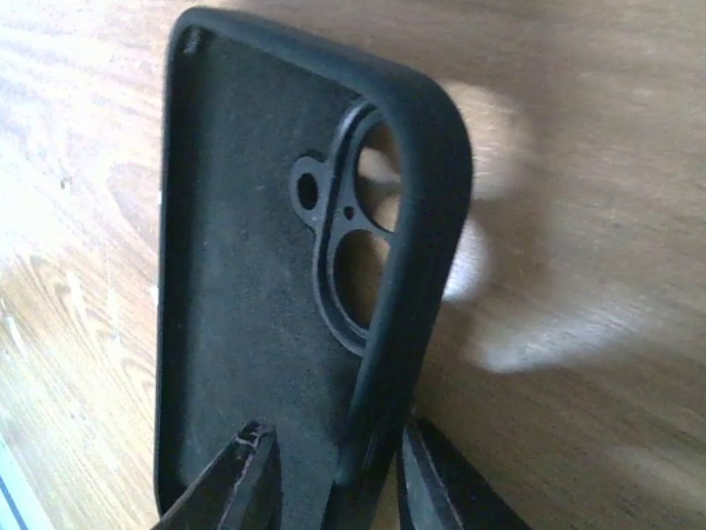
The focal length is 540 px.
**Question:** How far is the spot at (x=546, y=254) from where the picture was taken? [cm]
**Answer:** about 7.5cm

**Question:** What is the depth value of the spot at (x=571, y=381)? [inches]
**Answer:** about 3.0in

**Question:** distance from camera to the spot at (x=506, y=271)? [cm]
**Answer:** about 8.0cm

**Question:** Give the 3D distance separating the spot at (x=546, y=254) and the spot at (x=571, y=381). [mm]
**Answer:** about 18mm

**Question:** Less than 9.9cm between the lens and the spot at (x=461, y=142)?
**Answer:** yep

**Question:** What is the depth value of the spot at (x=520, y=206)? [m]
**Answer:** about 0.076m

